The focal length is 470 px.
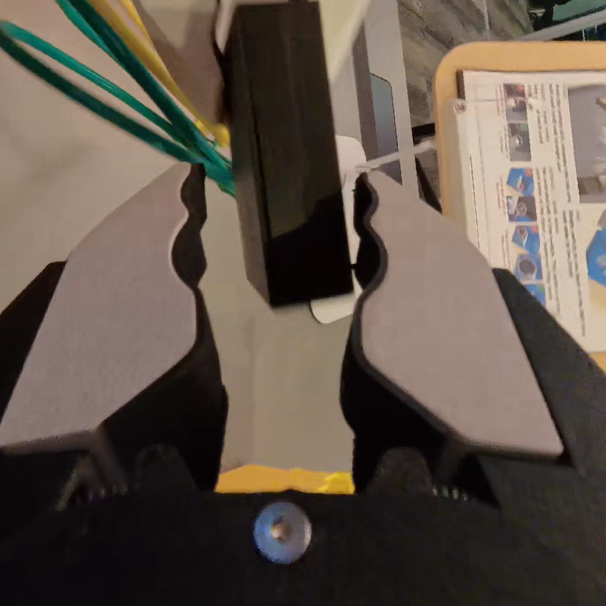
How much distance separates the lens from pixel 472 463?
68mm

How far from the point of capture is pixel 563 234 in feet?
1.55

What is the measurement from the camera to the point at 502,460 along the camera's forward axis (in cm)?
6.7

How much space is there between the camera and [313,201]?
4.74 inches

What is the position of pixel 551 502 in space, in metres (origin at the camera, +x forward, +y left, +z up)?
(0.064, -0.029, -0.022)

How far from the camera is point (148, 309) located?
3.17 inches

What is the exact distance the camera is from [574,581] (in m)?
0.05

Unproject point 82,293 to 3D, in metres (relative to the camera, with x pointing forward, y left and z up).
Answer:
(0.082, 0.039, 0.003)

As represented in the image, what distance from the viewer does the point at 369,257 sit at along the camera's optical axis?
0.10m

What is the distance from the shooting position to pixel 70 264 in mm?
87

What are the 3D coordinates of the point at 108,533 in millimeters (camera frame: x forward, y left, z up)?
(54, 21, -23)

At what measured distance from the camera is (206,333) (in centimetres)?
7.9
